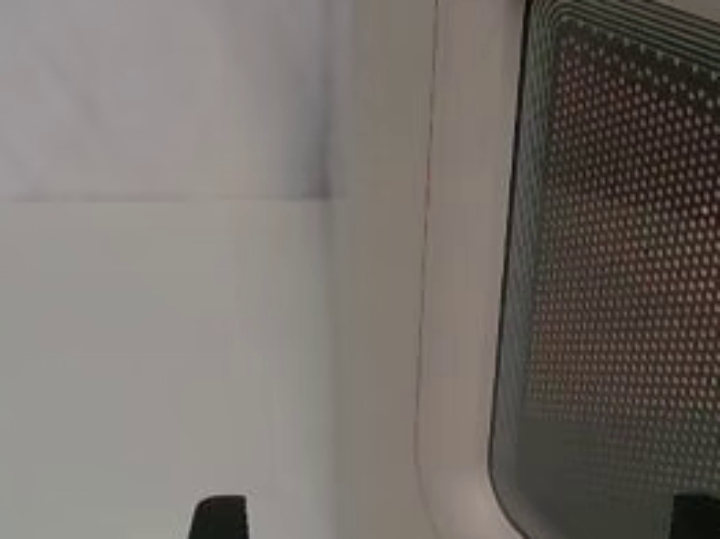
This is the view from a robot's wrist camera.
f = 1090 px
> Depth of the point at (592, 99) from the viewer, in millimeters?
201 mm.
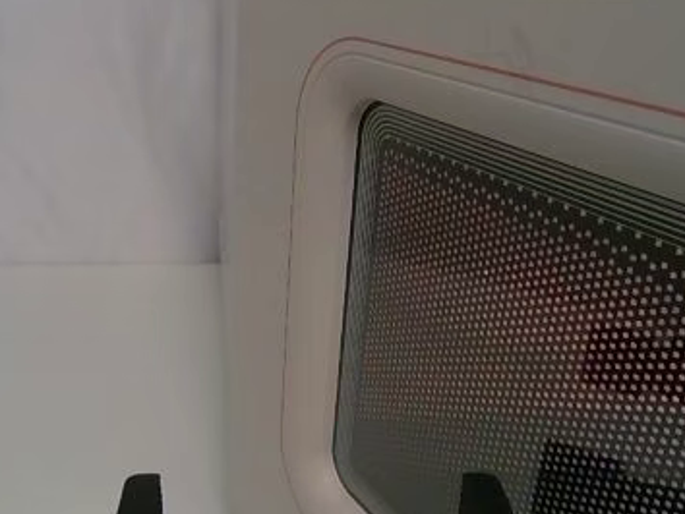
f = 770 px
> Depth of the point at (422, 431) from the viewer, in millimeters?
219 mm.
